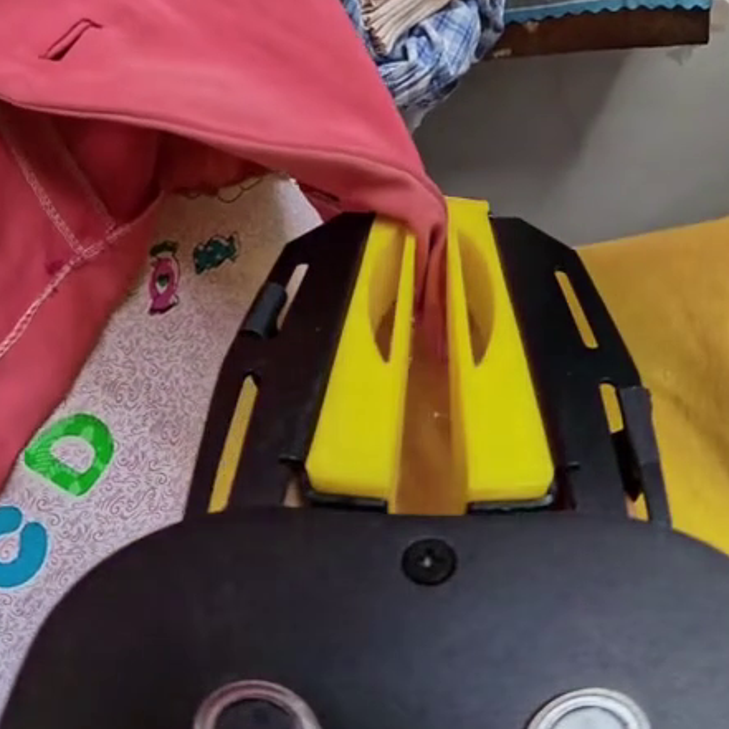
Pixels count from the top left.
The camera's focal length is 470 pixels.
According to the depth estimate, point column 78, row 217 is 181 mm from the camera.
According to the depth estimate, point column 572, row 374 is 78 mm from the camera.
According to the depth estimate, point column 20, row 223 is 159 mm from the camera.
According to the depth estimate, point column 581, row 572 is 54 mm from the camera.
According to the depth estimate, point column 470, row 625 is 52 mm from the camera.
